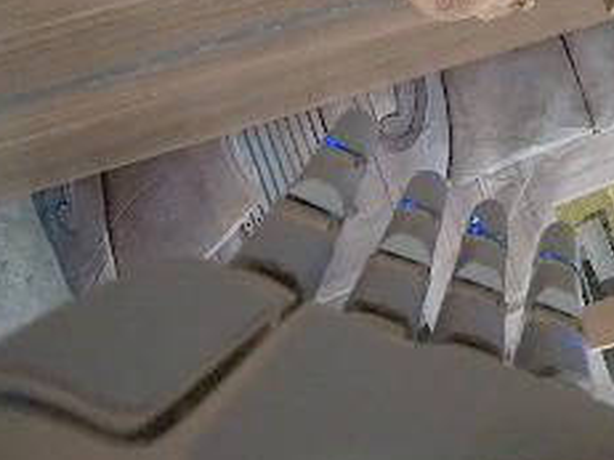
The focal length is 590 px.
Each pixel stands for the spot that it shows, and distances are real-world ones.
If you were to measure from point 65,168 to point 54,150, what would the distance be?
66 mm

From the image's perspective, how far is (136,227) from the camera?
0.791 meters

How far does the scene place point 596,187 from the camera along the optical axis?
0.656 m

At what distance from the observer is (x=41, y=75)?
493mm

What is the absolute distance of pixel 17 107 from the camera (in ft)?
1.784

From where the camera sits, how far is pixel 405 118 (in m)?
0.729

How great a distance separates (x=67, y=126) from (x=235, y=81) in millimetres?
144

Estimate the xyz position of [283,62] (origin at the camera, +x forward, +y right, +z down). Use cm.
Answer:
(56.4, -1.6, -14.0)

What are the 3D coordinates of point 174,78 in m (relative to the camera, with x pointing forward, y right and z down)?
(0.550, -0.100, -0.117)

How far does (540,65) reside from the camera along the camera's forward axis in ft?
2.236

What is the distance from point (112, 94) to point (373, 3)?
224mm

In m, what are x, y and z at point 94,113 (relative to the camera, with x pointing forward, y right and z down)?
(0.593, -0.168, -0.094)

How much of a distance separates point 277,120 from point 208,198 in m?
0.117

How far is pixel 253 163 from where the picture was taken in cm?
77.9

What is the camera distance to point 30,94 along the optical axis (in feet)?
1.718

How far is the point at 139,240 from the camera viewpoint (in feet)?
2.593
